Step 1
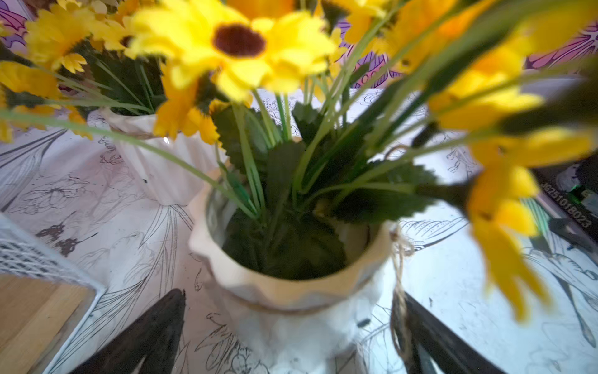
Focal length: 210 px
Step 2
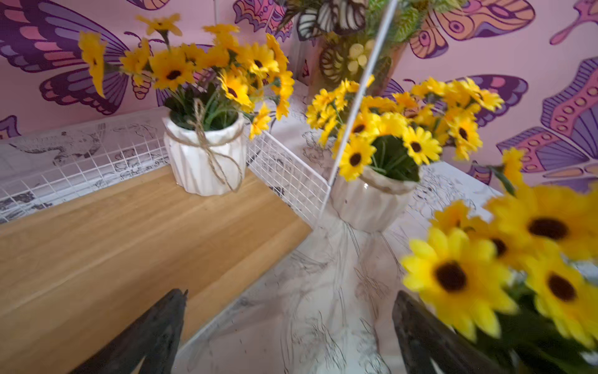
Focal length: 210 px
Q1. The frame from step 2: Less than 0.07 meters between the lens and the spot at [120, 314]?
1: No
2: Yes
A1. 1

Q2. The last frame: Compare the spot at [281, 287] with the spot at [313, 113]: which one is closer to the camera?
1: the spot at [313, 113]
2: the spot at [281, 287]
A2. 2

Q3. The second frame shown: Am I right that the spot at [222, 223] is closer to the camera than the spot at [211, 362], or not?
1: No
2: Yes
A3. 1

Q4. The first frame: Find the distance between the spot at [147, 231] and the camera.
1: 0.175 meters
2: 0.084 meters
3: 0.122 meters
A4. 1

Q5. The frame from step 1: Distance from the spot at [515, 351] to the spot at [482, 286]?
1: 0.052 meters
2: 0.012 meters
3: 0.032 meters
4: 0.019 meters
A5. 3

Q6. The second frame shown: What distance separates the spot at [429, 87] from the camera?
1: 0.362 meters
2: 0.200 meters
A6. 2

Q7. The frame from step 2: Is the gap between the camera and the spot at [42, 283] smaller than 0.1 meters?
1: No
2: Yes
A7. 1

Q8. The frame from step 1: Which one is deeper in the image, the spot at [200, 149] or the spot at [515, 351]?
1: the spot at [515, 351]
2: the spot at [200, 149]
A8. 2

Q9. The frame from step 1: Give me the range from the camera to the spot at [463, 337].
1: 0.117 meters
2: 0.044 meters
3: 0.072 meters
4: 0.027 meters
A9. 1

